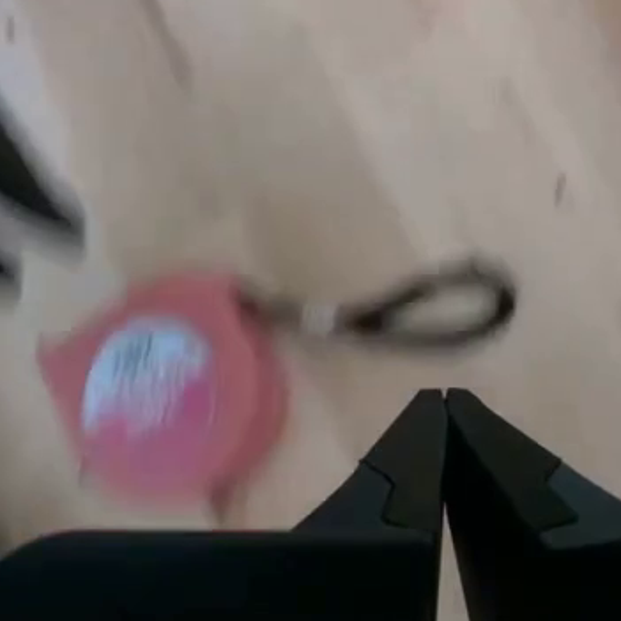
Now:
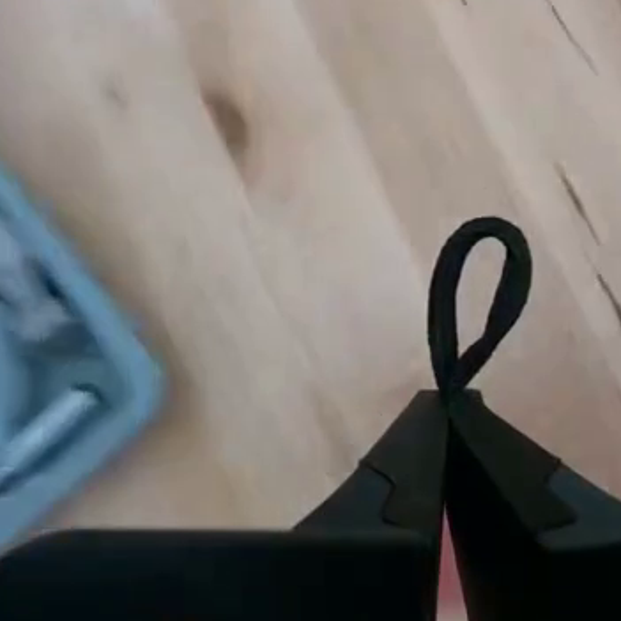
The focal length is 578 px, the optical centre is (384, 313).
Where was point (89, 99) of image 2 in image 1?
[74, 453]
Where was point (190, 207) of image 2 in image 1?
hidden
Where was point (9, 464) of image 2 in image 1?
out of view
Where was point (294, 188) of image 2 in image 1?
hidden
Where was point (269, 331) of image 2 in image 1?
out of view
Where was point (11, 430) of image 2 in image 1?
out of view
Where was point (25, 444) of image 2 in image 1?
out of view
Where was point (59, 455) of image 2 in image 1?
out of view
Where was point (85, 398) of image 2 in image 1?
out of view
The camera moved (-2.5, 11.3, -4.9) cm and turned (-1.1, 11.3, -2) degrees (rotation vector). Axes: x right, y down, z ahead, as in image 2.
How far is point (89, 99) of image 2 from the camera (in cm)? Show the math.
In image 1: (74, 453)
Lens distortion: small
Without the rotation = (74, 453) rotated by (1.1, -11.3, 2) degrees = (-96, 446)
Disparity in y = 446 − 99 = 347 px
Pixels from centre = 446 − 313 = 133 px
Depth = (focal length × move down − pixels from centre × move ahead) ÷ disparity = (578 × 11.3 − 133 × (-4.9)) ÷ 347 = (6531.4 − (-651.7)) ÷ 347 = 7183.1 ÷ 347 = 20.7 cm
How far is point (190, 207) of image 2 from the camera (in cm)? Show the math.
In image 1: hidden, so can't triangulate
Depth by eye ≈ 20.0 cm
